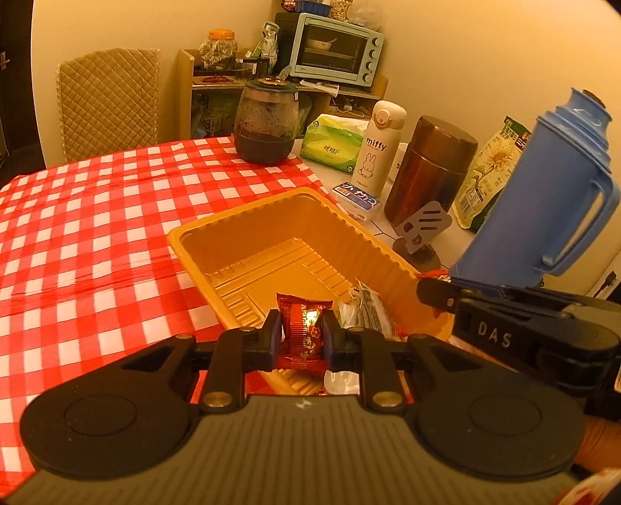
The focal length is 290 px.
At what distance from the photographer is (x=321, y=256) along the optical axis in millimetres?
397

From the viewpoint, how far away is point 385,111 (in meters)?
0.44

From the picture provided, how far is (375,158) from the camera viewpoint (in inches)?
19.70

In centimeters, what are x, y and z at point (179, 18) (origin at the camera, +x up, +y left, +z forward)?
(98.0, 53.2, 87.6)

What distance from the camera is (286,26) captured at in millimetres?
970

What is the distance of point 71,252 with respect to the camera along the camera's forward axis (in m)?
0.31

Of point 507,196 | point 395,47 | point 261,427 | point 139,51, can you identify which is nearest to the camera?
point 261,427

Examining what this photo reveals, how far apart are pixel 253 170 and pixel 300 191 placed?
187mm

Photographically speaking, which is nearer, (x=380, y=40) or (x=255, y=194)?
(x=255, y=194)

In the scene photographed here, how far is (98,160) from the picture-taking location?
1.584ft

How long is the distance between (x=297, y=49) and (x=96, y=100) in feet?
2.70

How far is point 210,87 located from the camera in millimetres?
870

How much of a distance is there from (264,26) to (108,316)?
128.4 cm

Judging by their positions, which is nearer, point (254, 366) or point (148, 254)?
point (254, 366)

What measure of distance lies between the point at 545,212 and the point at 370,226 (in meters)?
0.29

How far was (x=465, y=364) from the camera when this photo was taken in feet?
0.24

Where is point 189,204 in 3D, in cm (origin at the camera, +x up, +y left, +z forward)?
(6.4, 17.8, 42.9)
